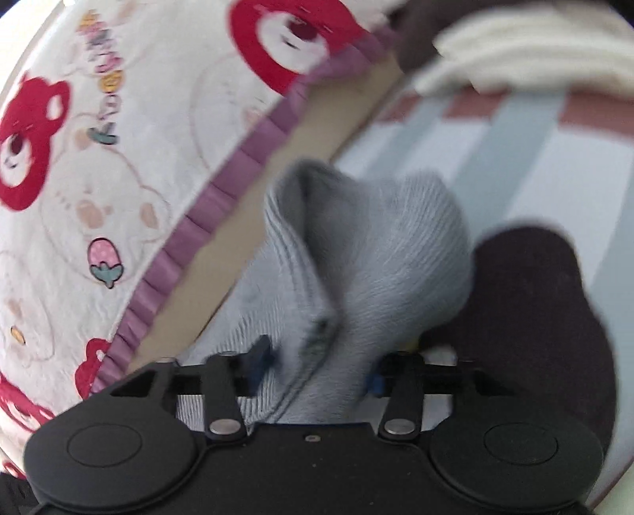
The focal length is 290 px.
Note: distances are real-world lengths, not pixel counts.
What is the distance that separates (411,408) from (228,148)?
36.0 centimetres

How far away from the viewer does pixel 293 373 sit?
98mm

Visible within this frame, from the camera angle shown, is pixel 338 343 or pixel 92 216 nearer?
pixel 338 343

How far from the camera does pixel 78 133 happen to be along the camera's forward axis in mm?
275

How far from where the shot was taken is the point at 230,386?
0.08 m

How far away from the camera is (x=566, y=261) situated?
74mm

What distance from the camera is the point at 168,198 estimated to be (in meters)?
0.34

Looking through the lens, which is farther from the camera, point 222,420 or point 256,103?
point 256,103

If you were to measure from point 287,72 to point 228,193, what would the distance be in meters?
0.18

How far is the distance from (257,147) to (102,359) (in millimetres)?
424

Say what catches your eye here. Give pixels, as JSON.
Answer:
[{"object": "dark brown garment", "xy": [527, 317]}]

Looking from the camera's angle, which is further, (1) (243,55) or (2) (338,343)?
(1) (243,55)

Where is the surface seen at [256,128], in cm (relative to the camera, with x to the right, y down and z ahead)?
(-7.0, -18.5, 33.7)

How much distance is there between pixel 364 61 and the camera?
33.0 centimetres

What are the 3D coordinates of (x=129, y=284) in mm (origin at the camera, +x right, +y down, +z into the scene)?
(-264, 13, 372)

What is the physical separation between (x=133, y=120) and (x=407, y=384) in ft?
1.34

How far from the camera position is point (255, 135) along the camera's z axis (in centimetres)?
34.1

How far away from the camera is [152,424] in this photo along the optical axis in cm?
5.3
